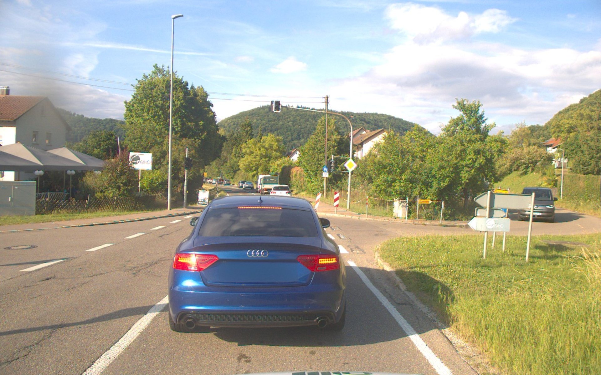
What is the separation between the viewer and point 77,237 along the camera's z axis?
15.7 m

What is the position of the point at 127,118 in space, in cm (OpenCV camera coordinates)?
(-2566, -911, 7295)

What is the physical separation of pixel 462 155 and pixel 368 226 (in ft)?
36.1

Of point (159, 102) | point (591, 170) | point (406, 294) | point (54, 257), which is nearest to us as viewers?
point (406, 294)

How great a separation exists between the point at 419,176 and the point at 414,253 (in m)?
16.6

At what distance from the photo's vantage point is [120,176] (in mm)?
28541

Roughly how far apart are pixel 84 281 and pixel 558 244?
45.2 feet

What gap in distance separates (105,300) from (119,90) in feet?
134

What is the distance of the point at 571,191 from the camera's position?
4303cm

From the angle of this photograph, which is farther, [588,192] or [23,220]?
[588,192]

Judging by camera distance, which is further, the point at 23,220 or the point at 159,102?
the point at 159,102

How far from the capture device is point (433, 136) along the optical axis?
2850 cm

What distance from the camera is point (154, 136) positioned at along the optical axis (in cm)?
5551

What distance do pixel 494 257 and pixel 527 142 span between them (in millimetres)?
72853

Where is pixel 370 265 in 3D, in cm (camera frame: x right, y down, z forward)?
(130, 154, 1010)

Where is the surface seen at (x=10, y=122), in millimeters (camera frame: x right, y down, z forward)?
(-27416, -5504, 46929)

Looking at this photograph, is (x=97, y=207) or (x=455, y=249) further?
(x=97, y=207)

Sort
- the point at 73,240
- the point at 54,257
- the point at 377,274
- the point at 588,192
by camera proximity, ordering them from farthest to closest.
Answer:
the point at 588,192 → the point at 73,240 → the point at 54,257 → the point at 377,274

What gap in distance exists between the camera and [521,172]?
224 ft

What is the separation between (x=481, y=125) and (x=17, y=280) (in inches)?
1012

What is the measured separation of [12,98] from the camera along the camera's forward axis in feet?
170

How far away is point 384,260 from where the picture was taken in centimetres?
998

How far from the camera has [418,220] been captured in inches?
1024
